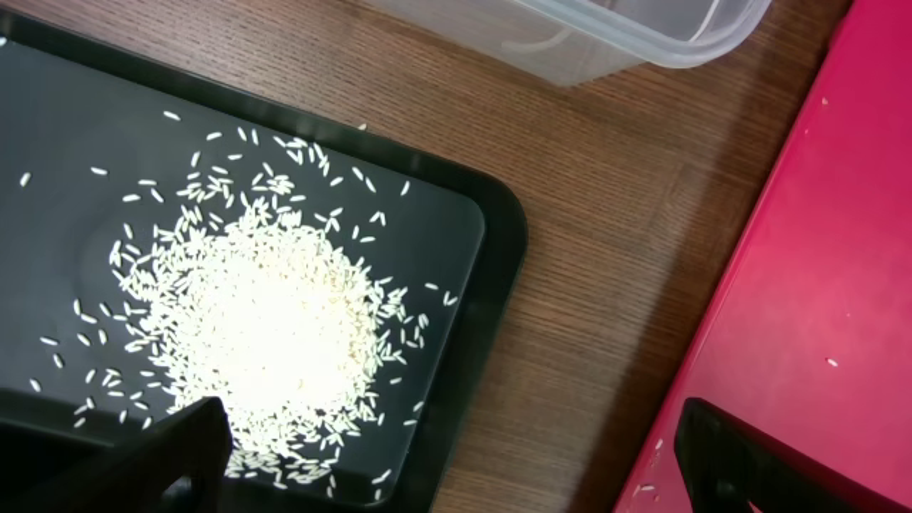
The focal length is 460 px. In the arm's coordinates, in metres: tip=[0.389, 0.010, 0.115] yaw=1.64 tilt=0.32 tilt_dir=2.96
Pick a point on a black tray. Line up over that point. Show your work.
Black tray: at (470, 214)
Where the gripper would land: (433, 291)
Gap right in the picture: about 0.018 m
Gap up in the picture: about 0.036 m
Picture right, in the arm's axes = (cos(yaw), sin(yaw)) = (cos(1.64), sin(1.64)) = (-0.069, 0.998)
Picture up, in the arm's axes = (-sin(yaw), cos(yaw)) = (-0.998, -0.069)
Move = gap right * picture right + gap up * picture up = 0.018 * (-0.069, 0.998) + 0.036 * (-0.998, -0.069) = (-0.037, 0.015) m
Goal = tip + move = (0.389, 0.010) + (-0.037, 0.015) = (0.352, 0.025) m
Length of the move = sqrt((-0.037)^2 + 0.015^2) = 0.040 m
Lined up to begin with (within 0.02 m)? 0.040 >= 0.02, so no
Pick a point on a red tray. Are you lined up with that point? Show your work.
Red tray: at (827, 257)
Where the gripper would land: (433, 291)
Gap right in the picture: about 0.202 m
Gap up in the picture: about 0.015 m
Picture right, in the arm's axes = (cos(yaw), sin(yaw)) = (cos(1.64), sin(1.64)) = (-0.069, 0.998)
Picture up, in the arm's axes = (-sin(yaw), cos(yaw)) = (-0.998, -0.069)
Move = gap right * picture right + gap up * picture up = 0.202 * (-0.069, 0.998) + 0.015 * (-0.998, -0.069) = (-0.029, 0.201) m
Goal = tip + move = (0.389, 0.010) + (-0.029, 0.201) = (0.360, 0.211) m
Length of the move = sqrt((-0.029)^2 + 0.201^2) = 0.203 m
Lined up (within 0.02 m)? 0.203 >= 0.02, so no
